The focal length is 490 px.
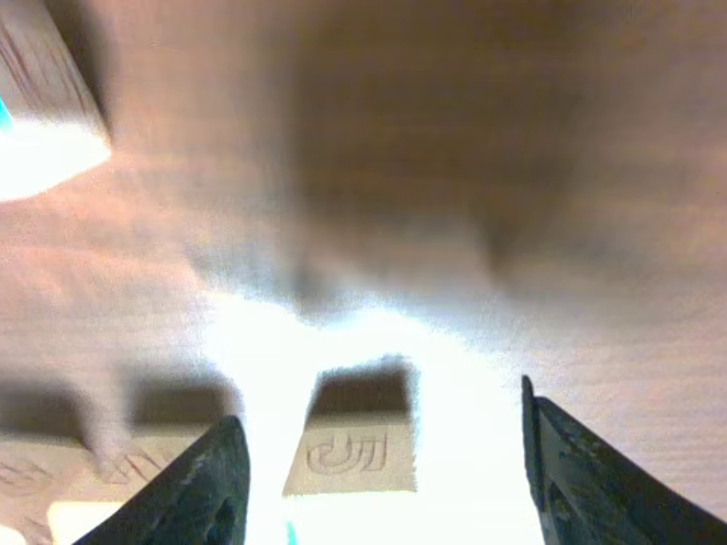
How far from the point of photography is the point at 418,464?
138 mm

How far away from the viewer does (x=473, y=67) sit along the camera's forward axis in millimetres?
110

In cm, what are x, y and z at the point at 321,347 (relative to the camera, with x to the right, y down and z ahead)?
(-1.1, 2.0, 13.0)

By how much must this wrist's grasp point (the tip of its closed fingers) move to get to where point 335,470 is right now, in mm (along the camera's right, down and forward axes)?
(-8, 14, 25)

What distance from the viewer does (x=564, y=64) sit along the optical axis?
0.109m

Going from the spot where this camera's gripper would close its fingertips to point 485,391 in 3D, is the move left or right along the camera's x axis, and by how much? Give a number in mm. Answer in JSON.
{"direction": "right", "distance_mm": 31}

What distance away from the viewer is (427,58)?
0.111m

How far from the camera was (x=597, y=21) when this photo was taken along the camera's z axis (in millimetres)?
106

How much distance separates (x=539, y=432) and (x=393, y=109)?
76 millimetres

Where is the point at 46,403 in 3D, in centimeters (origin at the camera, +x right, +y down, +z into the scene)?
(-9.0, 3.7, 14.0)

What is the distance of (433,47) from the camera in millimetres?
110

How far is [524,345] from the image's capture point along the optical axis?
0.416 feet

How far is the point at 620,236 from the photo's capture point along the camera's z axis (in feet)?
0.387

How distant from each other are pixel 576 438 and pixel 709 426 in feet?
0.270

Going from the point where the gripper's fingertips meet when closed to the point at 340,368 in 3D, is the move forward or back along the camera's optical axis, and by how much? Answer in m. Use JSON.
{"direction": "forward", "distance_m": 0.037}

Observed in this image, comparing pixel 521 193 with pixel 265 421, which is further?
pixel 265 421

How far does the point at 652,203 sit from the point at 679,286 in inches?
0.90

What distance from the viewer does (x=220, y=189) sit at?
0.398 feet

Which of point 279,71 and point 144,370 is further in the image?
point 144,370

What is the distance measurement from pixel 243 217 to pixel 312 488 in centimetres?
6.7

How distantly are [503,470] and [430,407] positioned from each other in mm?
28

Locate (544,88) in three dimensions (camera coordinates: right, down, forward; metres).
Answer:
(0.041, -0.042, 0.111)

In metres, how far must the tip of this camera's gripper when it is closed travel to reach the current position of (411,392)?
0.039

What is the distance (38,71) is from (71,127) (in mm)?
12
